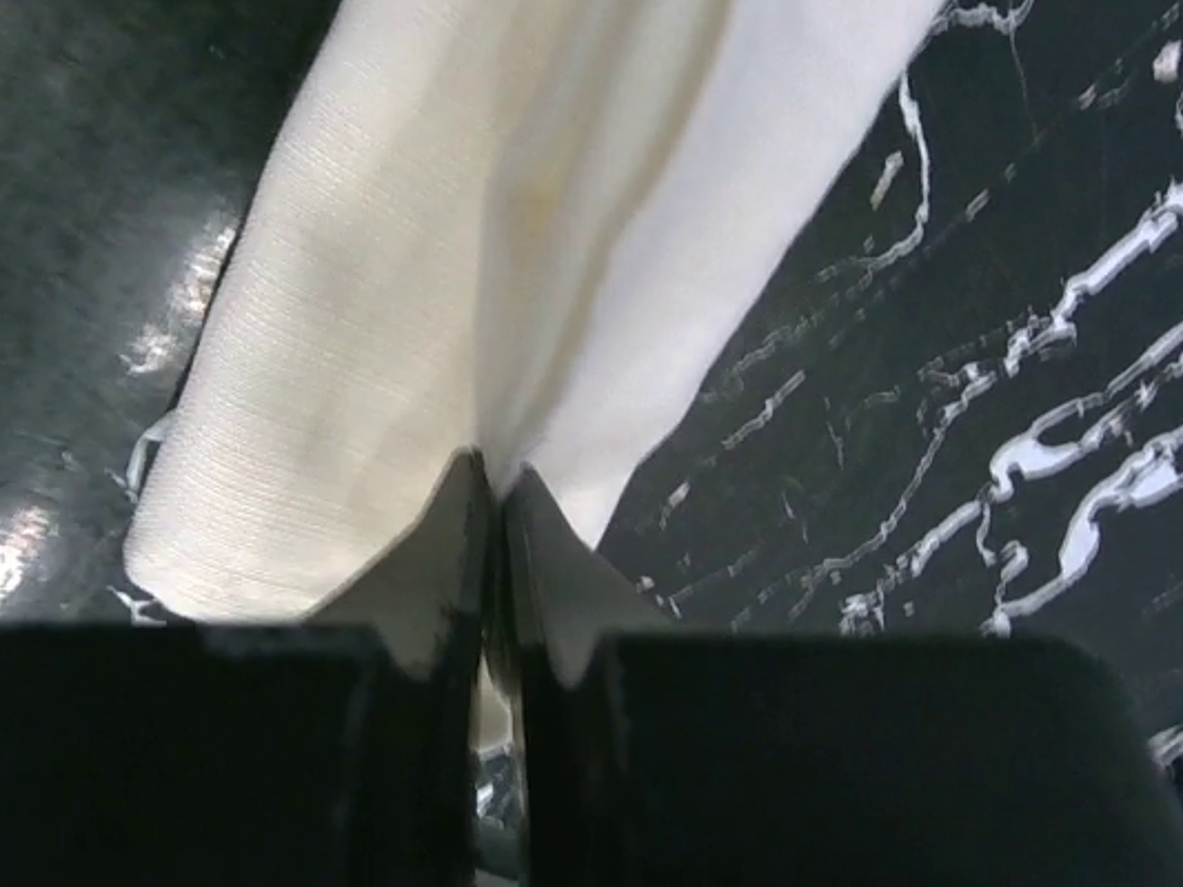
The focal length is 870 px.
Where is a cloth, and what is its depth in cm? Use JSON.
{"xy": [615, 45], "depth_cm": 14.2}
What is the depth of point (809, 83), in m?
0.16
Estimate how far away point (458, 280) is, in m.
0.16
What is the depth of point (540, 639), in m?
0.07
